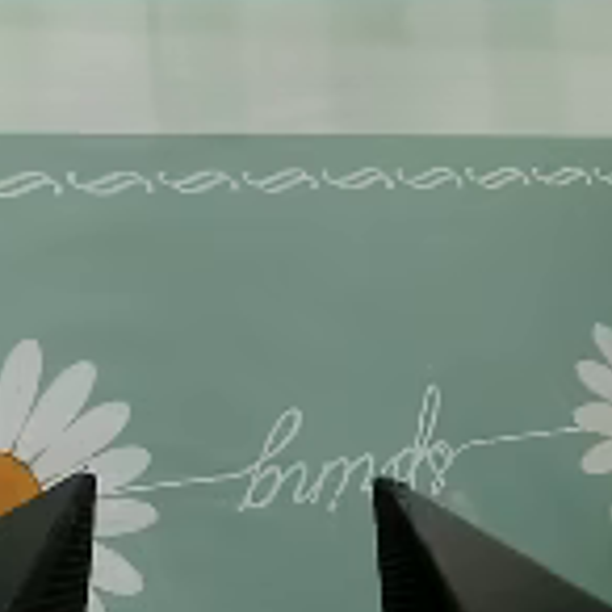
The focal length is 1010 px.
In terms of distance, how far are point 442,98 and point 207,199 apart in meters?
0.12

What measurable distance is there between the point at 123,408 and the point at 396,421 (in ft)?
0.38

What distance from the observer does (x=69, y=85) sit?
1.217 ft

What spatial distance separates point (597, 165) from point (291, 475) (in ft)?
0.69

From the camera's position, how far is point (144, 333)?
1.219 ft

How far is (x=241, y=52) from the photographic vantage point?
0.40 meters

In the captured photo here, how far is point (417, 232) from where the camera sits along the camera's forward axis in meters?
0.43

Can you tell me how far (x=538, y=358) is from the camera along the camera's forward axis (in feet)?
1.47

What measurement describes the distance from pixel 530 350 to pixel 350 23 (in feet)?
0.53

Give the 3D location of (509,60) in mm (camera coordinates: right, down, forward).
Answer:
(91, -110, 463)

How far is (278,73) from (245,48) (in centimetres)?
1.7

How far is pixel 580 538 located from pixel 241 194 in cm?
21.4

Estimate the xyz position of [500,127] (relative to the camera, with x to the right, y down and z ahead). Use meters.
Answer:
(0.086, -0.079, 0.456)

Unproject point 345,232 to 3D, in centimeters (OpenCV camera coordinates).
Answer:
(1.6, -3.0, 41.5)

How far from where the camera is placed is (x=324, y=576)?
1.286ft

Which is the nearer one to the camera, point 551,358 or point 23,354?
point 23,354

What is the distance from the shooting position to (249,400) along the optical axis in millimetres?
387

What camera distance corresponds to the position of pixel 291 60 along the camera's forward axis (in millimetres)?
413

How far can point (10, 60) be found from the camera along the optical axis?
36.3 centimetres

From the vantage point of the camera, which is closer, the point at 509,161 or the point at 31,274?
the point at 31,274
